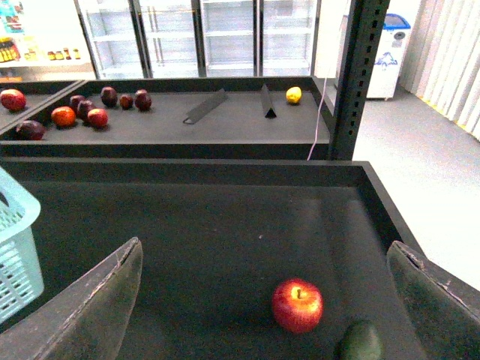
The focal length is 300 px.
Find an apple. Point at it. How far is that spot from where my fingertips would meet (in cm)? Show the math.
Where the fingertips would meet: at (263, 250), depth: about 10.0 cm
Apple: at (298, 304), depth: about 46.5 cm
Forward = object depth - fingertip depth = 46.5 - 10.0 = 36.5 cm
Right of the fingertips: about 8.2 cm
Down from the fingertips: about 16.7 cm
Straight-line distance = sqrt(forward^2 + right^2 + down^2) = sqrt(36.5^2 + 8.2^2 + 16.7^2) = 41.0 cm
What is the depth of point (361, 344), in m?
0.42
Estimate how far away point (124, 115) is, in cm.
131.9
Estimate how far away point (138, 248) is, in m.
0.10
